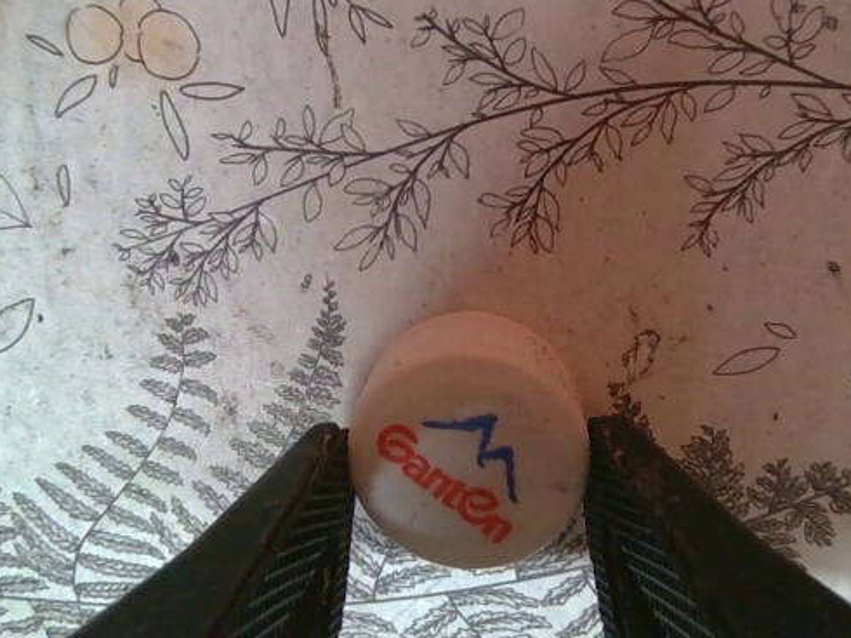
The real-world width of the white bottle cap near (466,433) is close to 0.031 meters.
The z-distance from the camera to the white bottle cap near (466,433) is 0.085 meters.
